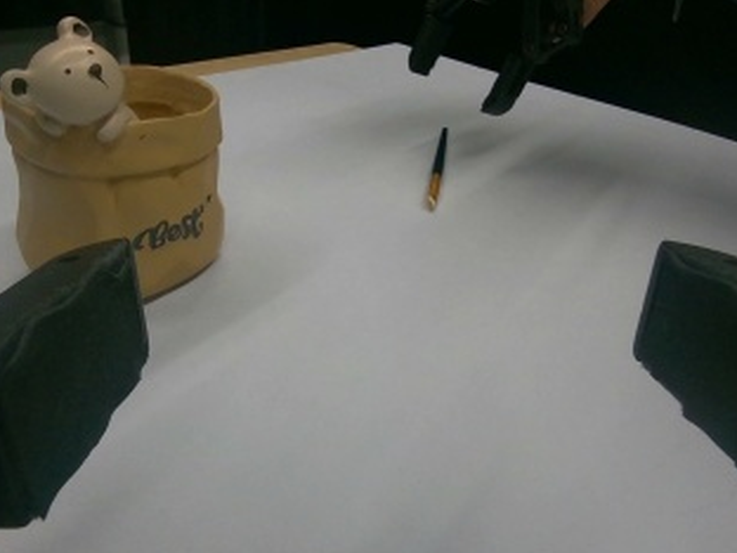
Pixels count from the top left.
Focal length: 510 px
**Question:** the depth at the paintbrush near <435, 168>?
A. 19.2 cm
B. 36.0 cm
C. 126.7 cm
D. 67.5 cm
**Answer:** B

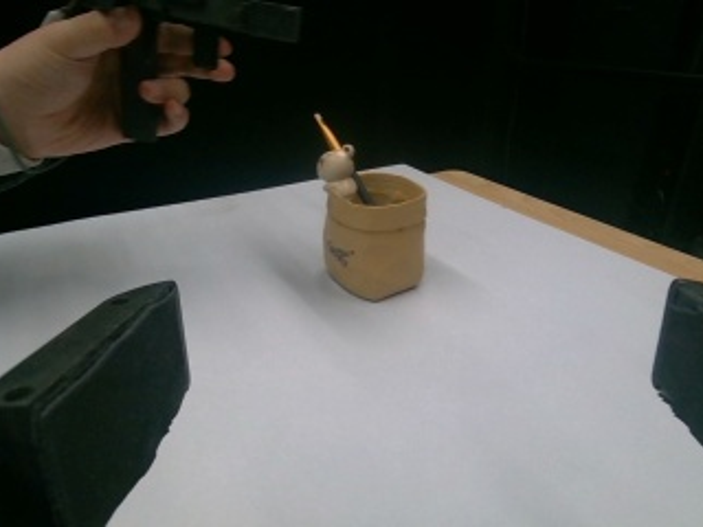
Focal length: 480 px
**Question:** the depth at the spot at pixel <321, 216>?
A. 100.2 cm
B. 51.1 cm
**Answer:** B

